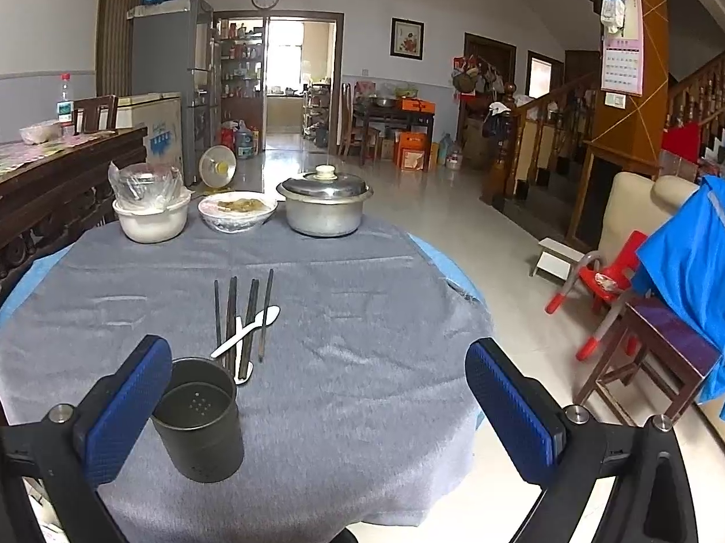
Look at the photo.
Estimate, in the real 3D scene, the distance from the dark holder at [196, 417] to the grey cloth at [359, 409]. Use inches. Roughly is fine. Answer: That's roughly 8 in.
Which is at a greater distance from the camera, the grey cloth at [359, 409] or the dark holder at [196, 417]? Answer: It would be the grey cloth.
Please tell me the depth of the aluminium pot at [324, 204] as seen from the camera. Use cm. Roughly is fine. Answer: Somewhere near 74 cm.
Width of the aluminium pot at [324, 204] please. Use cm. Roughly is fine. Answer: I'd estimate 20 cm.
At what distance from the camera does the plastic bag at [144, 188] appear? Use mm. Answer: 669 mm or so.
